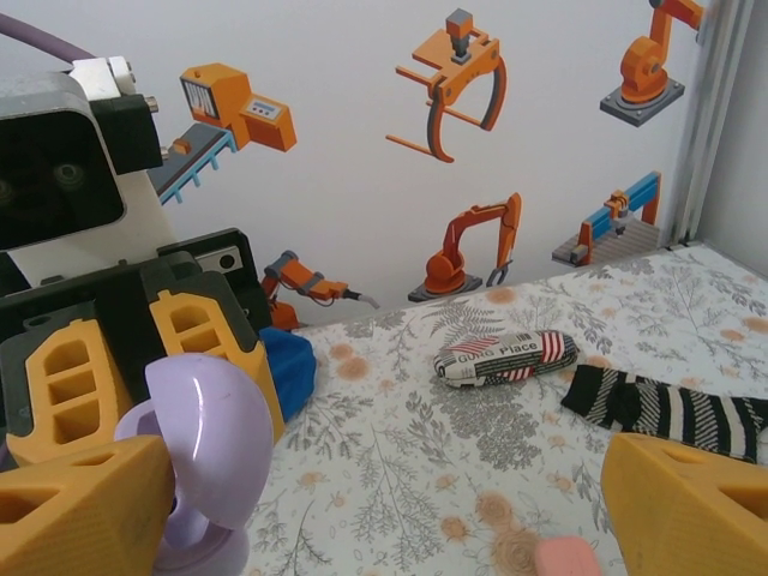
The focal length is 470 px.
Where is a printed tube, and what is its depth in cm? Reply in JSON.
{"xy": [504, 357], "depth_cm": 52.2}
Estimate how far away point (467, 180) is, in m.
0.69
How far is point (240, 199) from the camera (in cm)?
63.9
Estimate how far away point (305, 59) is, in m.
0.57
